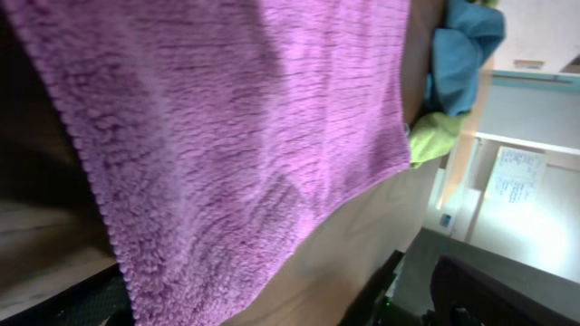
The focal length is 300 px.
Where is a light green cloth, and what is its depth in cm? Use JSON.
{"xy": [436, 129], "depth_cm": 42.7}
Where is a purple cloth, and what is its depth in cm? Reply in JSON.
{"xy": [227, 99], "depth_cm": 12.5}
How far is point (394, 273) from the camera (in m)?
0.554
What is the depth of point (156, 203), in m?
0.103
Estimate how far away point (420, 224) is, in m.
0.857
